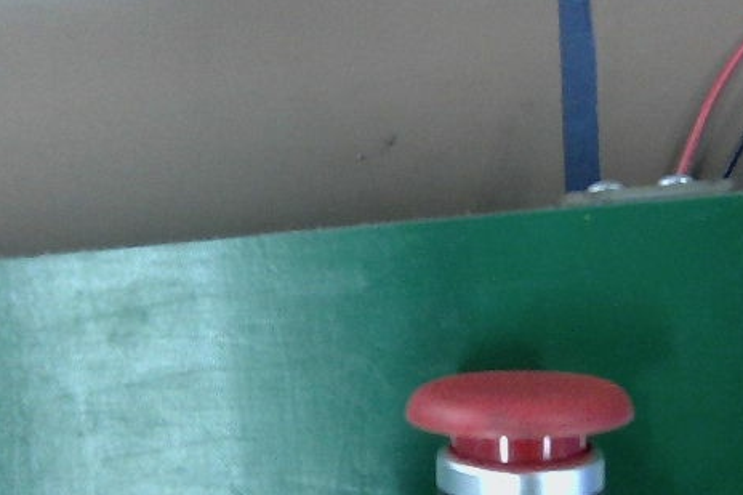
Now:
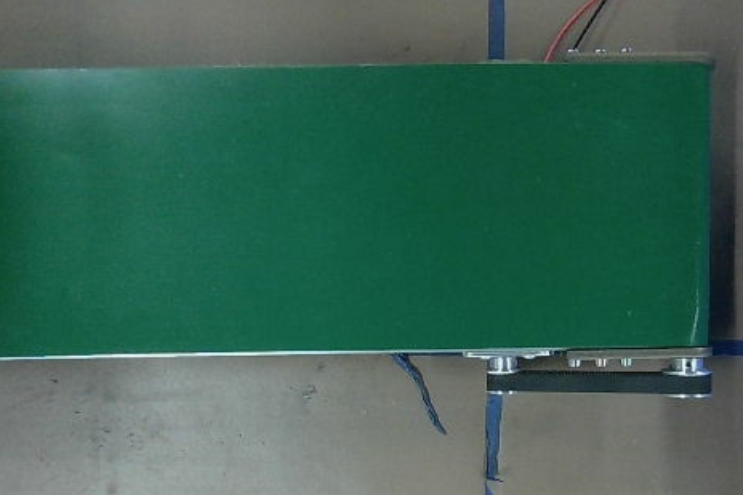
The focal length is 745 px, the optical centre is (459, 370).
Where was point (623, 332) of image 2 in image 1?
out of view
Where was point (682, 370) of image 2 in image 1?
out of view
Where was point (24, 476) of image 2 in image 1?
out of view
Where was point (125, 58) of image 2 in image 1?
out of view
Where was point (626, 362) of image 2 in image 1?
out of view
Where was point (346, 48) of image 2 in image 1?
[268, 151]
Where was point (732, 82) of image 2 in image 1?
out of view
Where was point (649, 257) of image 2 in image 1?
out of view
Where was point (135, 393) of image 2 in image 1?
out of view
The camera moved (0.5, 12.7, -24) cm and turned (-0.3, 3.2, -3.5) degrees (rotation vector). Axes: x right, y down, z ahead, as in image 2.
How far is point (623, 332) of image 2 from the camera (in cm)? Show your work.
Same point in image 1: out of view, so can't triangulate
Estimated depth ≈ 40.0 cm
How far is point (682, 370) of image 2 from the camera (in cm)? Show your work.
Same point in image 1: out of view, so can't triangulate
Estimated depth ≈ 40.7 cm
